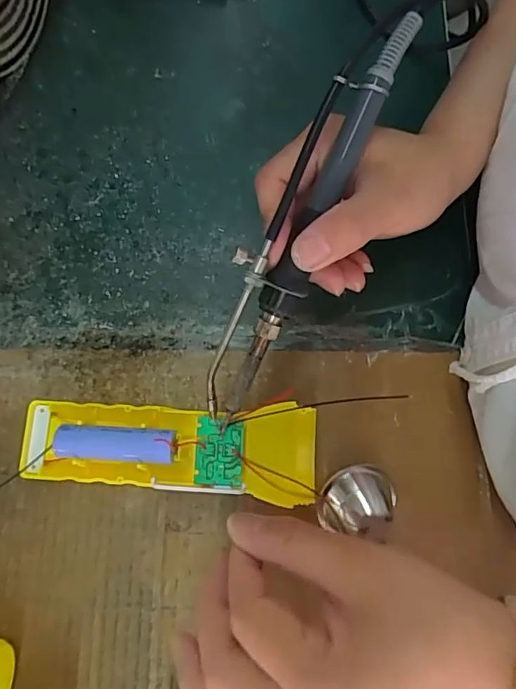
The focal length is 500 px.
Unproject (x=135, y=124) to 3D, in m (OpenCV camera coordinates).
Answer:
(-0.083, -0.150, 0.328)

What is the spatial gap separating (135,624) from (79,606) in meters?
0.03

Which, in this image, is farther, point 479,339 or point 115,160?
point 115,160

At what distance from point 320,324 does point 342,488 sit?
9.7cm

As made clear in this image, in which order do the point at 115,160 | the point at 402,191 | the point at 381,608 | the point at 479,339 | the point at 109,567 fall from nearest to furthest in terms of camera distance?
the point at 381,608
the point at 402,191
the point at 479,339
the point at 109,567
the point at 115,160

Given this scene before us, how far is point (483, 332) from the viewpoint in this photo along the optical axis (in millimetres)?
258

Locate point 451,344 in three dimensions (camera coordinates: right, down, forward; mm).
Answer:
(117, -1, 310)

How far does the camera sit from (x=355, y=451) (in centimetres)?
29.7

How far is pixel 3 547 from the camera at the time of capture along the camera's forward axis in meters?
0.29

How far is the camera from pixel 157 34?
0.33m

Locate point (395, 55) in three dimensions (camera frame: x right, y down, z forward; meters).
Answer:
(0.061, -0.128, 0.214)

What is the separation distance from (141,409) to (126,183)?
0.491 ft

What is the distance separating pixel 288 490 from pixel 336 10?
0.32m

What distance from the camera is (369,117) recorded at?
22.3 cm

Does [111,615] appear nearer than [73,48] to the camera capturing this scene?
Yes

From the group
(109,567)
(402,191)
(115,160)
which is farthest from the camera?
(115,160)

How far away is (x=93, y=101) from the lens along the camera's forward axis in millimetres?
326

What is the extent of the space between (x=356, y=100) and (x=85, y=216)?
0.19m

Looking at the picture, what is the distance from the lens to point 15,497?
292 millimetres

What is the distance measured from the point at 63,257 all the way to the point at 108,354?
2.82 inches

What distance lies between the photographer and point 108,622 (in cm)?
28.6

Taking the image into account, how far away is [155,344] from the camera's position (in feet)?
1.01

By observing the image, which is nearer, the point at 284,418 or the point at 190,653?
the point at 190,653
